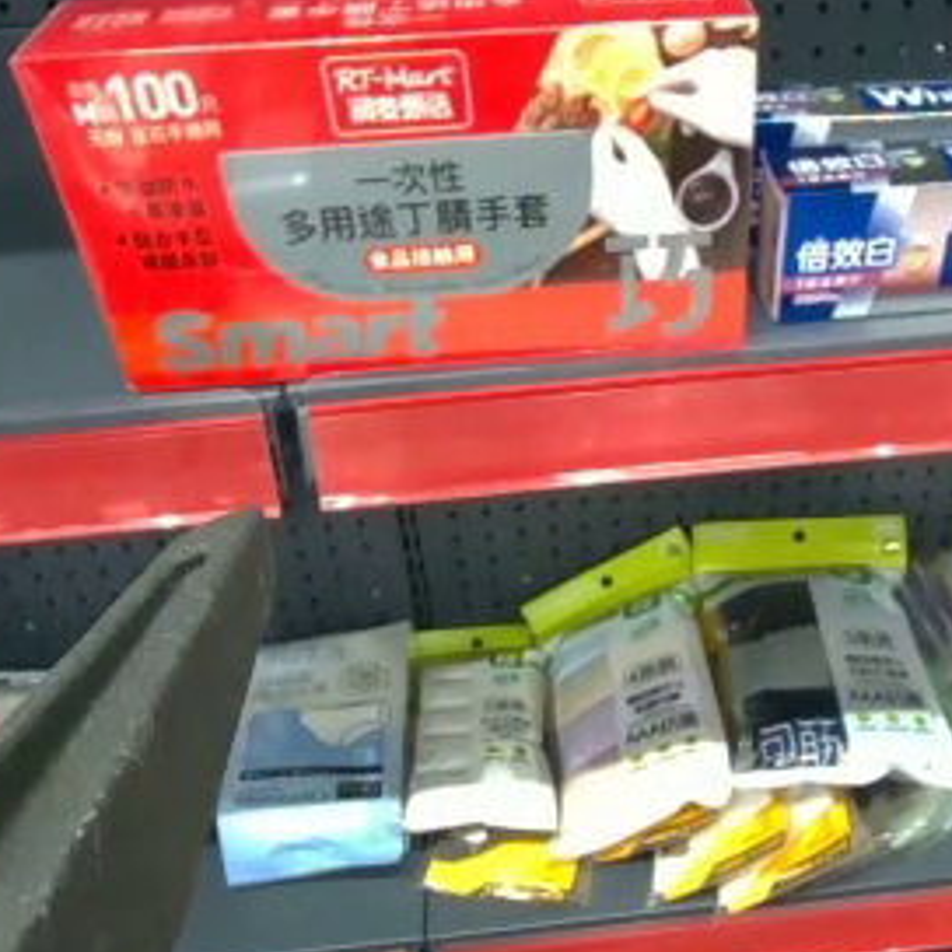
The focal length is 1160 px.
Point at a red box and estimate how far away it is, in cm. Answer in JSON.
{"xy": [397, 169], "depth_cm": 38.2}
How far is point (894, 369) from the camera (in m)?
0.43
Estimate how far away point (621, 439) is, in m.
0.43
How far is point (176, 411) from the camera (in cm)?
42.6
